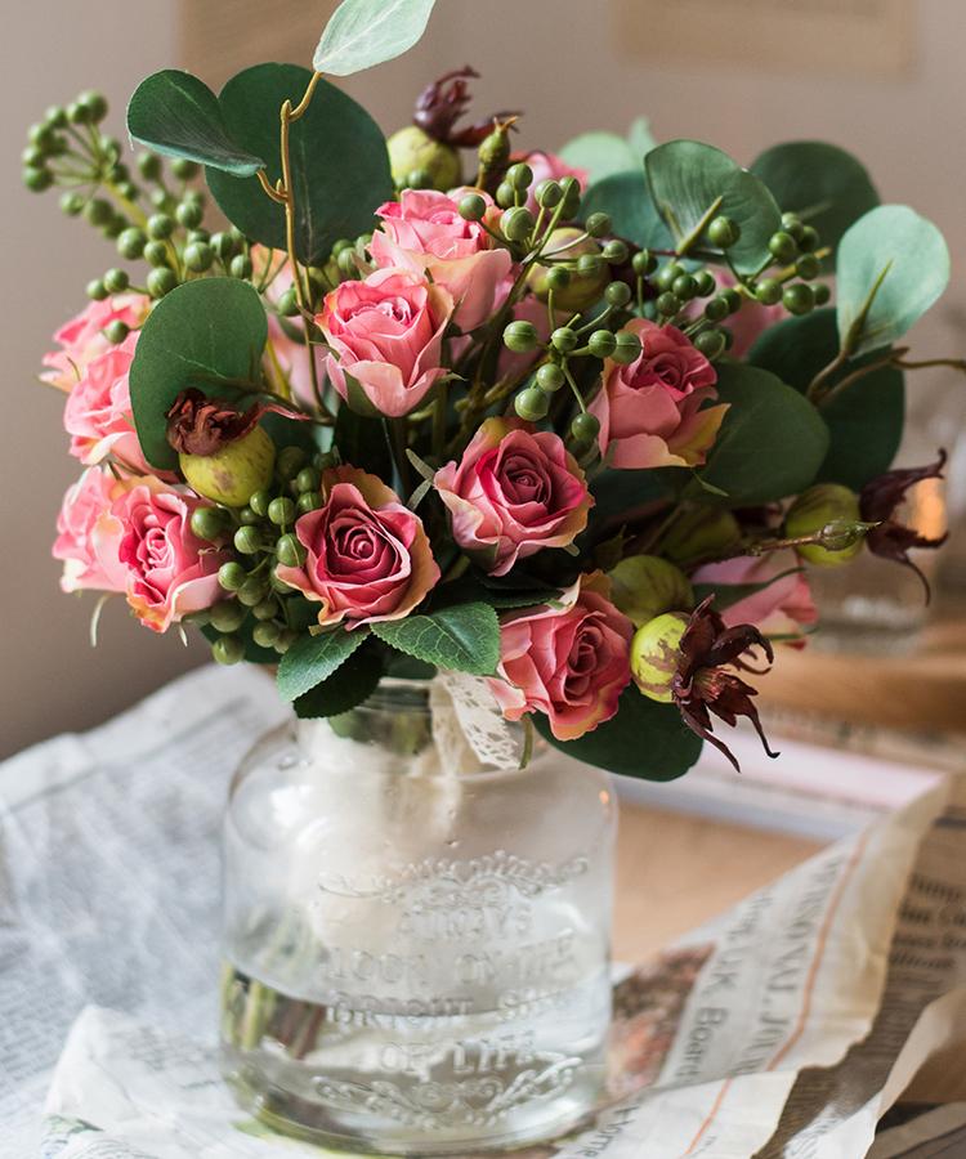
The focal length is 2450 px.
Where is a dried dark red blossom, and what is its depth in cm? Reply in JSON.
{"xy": [714, 676], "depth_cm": 64.8}
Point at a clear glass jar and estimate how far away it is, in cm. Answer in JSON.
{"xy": [415, 936], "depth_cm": 75.6}
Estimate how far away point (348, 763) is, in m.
0.764
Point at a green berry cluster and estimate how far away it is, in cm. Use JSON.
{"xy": [260, 558], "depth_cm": 69.6}
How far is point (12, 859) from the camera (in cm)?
90.0
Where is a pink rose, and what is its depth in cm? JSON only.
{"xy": [566, 661], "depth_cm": 67.2}
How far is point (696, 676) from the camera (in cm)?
65.1
